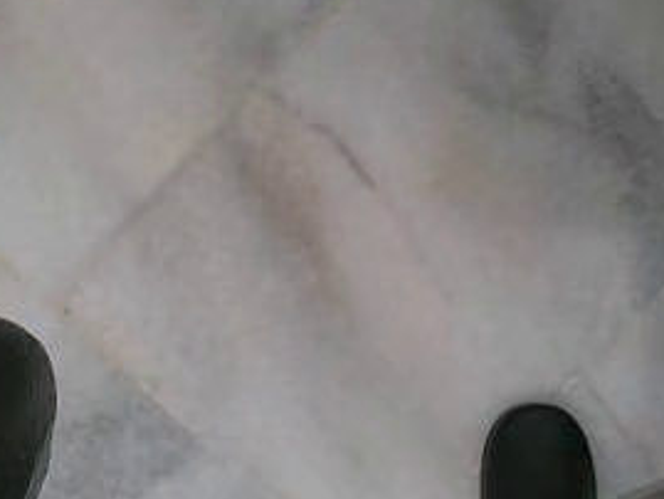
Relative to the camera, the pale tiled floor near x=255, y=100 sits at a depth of 65.0 cm.
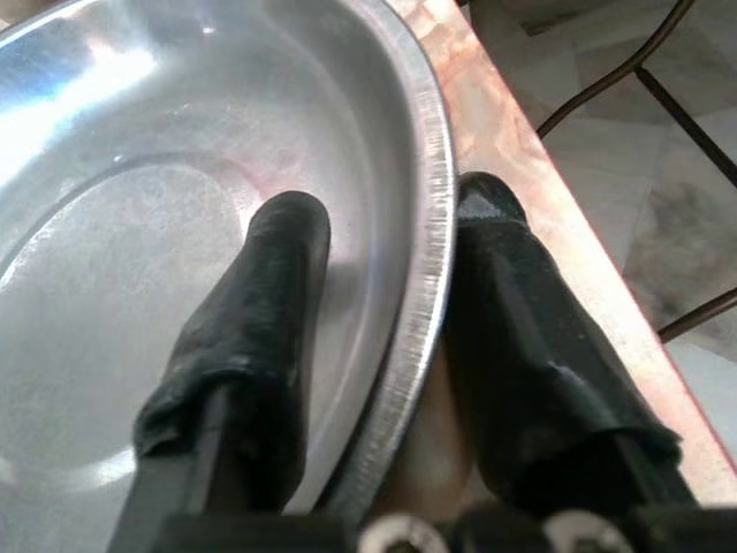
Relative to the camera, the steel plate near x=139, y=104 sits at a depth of 15.8 cm.
